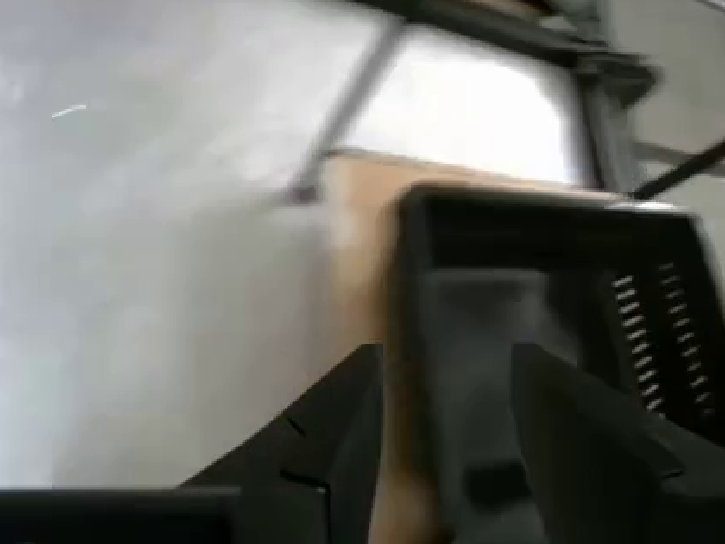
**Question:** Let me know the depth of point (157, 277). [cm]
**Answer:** 25.0 cm

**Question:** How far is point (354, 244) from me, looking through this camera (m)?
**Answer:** 0.236 m

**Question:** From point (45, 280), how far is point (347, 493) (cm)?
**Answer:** 20.7 cm

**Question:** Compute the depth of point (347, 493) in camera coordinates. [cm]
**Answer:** 7.0 cm

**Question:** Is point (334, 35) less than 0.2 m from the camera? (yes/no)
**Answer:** no

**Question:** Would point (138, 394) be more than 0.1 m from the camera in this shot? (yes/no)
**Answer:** yes

